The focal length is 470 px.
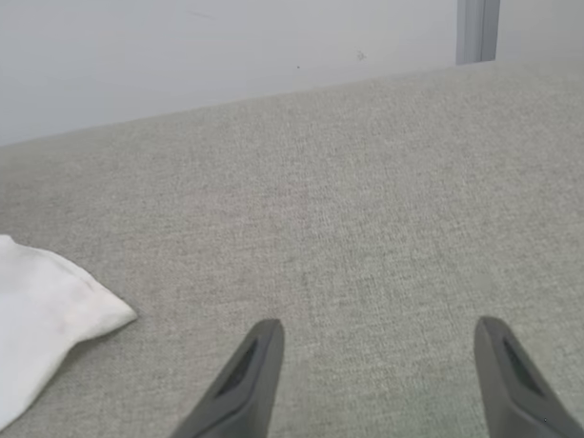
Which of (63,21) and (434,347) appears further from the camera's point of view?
(63,21)

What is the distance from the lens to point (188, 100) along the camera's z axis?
0.511 meters

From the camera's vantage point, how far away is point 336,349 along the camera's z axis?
0.162m

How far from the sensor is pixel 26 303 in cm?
19.4

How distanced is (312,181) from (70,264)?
11.2 centimetres

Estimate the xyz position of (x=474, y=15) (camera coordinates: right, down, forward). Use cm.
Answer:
(19.3, -21.6, 48.6)

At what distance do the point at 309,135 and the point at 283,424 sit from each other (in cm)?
17.2

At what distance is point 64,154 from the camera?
31.4 cm

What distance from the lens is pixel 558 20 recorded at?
1.659 ft

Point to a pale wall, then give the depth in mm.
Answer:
(140, 5), 454 mm

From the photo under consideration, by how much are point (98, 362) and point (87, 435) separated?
2.7 cm

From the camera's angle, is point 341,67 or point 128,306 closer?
point 128,306

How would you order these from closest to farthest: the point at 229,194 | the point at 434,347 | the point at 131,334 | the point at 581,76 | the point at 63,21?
the point at 434,347
the point at 131,334
the point at 229,194
the point at 581,76
the point at 63,21

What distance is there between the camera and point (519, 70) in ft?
1.006

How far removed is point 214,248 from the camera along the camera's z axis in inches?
8.33

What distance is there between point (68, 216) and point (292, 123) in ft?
0.431

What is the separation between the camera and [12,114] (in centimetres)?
50.4

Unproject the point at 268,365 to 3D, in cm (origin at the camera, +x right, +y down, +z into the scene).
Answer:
(-0.5, 2.9, 9.4)
